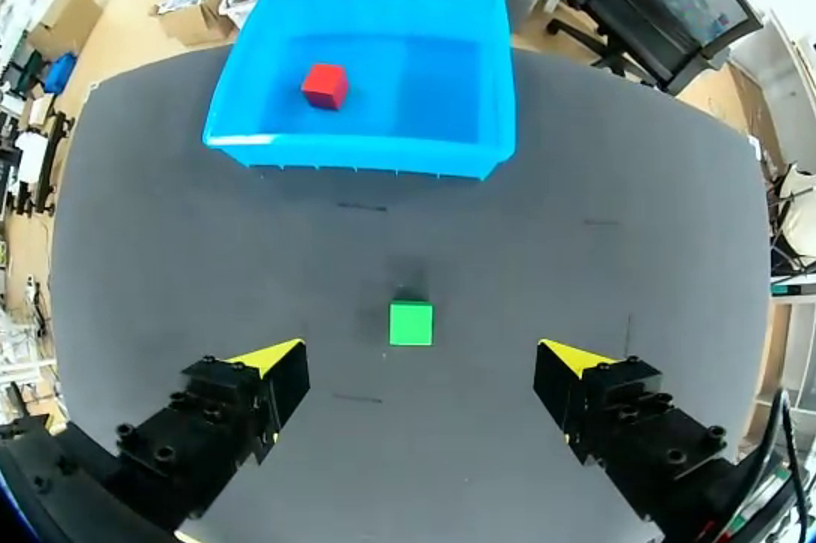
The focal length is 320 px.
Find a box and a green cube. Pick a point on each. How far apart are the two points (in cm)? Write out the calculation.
Box: pixel (356, 155), depth ≈ 21.3 cm
Green cube: pixel (411, 323), depth ≈ 21.5 cm
Offset in the image plane ≈ 12.4 cm
Depth offset = 21.5 - 21.3 = 0.2 cm
Total distance = sqrt(offset in the image plane^2 + depth offset^2) = sqrt(12.4^2 + 0.2^2) = 12.4 cm
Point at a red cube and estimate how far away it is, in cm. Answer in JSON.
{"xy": [326, 84], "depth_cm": 22.9}
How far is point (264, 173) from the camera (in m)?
0.246
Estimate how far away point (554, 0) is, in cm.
105.2
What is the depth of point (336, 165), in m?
0.246
